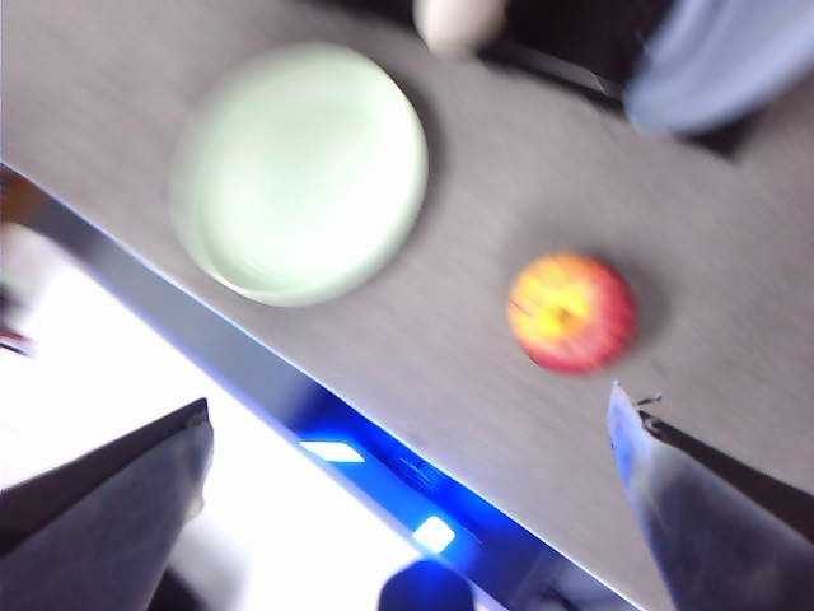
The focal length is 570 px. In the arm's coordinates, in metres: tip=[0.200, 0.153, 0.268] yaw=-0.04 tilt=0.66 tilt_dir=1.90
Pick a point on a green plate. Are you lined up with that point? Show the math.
Green plate: pixel (298, 183)
Where the gripper would land if lowered vertically: (521, 434)
Gap right in the picture ≈ -0.167 m
Gap up in the picture ≈ 0.192 m
Picture right, in the arm's axes = (cos(yaw), sin(yaw)) = (cos(-0.04), sin(-0.04)) = (0.999, -0.040)
Picture up, in the arm's axes = (-sin(yaw), cos(yaw)) = (0.040, 0.999)
Move = gap right · picture right + gap up · picture up = -0.167 · (0.999, -0.040) + 0.192 · (0.040, 0.999) = (-0.159, 0.198) m
Goal = tip + move = (0.200, 0.153) + (-0.159, 0.198) = (0.041, 0.351) m
Length of the move = √((-0.159)² + 0.198²) = 0.254 m
Lined up (within 0.02 m)? 0.254 ≥ 0.02, so no
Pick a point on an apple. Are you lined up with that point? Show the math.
Apple: pixel (572, 308)
Where the gripper would land if lowered vertically: (521, 434)
Gap right in the picture ≈ 0.037 m
Gap up in the picture ≈ 0.068 m
Picture right, in the arm's axes = (cos(yaw), sin(yaw)) = (cos(-0.04), sin(-0.04)) = (0.999, -0.040)
Picture up, in the arm's axes = (-sin(yaw), cos(yaw)) = (0.040, 0.999)
Move = gap right · picture right + gap up · picture up = 0.037 · (0.999, -0.040) + 0.068 · (0.040, 0.999) = (0.040, 0.066) m
Goal = tip + move = (0.200, 0.153) + (0.040, 0.066) = (0.240, 0.219) m
Length of the move = √(0.040² + 0.066²) = 0.077 m
Lined up (within 0.02 m)? 0.077 ≥ 0.02, so no
